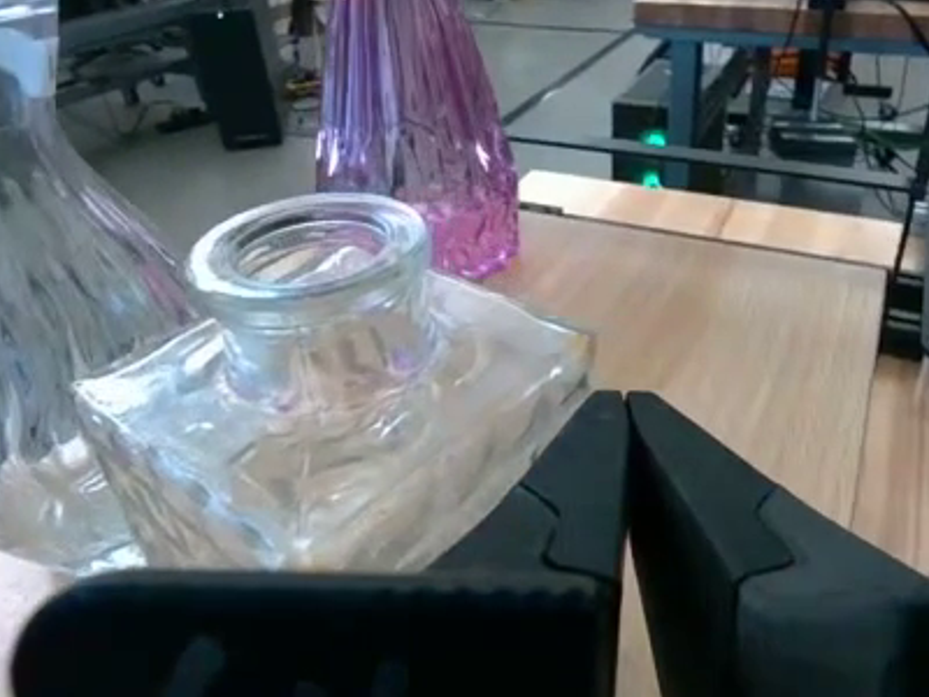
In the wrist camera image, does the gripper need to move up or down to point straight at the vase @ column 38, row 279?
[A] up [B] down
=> A
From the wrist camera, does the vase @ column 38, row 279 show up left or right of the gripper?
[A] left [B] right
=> A
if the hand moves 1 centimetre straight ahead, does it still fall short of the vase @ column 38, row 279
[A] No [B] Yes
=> B
